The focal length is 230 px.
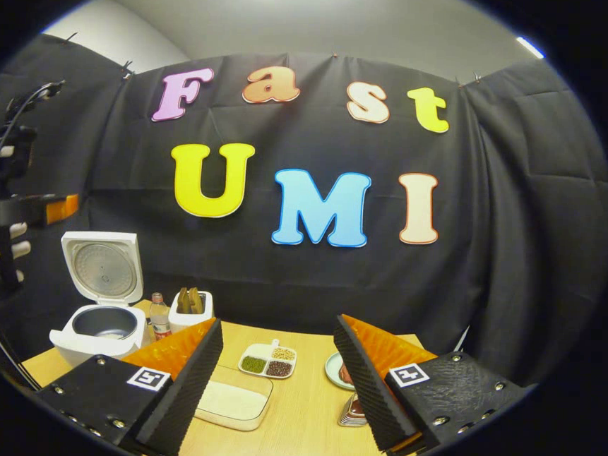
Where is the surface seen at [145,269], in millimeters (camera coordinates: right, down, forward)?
(-658, 202, 774)

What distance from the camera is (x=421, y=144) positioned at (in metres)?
0.810

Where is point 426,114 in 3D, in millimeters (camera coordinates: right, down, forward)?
(581, -582, 810)

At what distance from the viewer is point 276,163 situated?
2.614 ft

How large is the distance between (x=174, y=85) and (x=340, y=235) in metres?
1.042

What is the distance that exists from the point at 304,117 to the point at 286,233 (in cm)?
51.4

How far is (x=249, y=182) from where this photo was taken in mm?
798

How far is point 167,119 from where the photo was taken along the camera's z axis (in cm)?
72.9

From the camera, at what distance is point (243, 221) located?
805 mm

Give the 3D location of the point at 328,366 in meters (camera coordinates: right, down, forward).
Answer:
(0.083, 0.451, 0.544)

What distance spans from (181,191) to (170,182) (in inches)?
2.72

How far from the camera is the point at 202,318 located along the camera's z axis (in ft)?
1.684

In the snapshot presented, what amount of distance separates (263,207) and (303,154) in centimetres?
27.0

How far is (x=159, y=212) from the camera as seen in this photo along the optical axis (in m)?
0.770

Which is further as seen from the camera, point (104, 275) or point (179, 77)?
point (179, 77)

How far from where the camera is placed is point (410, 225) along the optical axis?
81.6 centimetres

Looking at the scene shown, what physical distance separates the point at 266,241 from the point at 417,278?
62.3 centimetres

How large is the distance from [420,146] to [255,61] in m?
0.862

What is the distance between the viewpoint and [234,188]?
2.577 ft

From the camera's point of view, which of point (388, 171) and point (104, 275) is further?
point (388, 171)
